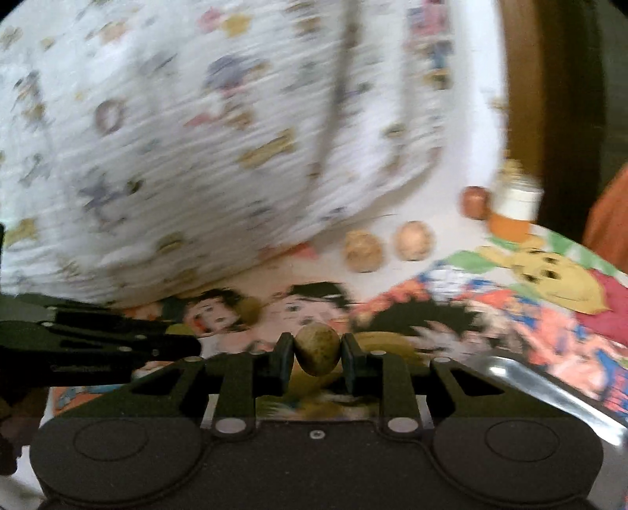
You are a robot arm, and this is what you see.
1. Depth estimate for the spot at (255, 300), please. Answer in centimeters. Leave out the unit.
30.0
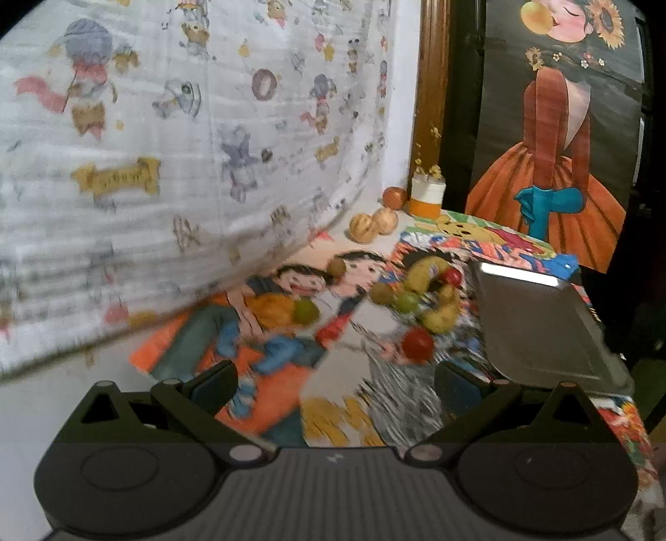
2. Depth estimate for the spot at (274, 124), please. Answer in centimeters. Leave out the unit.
28.7
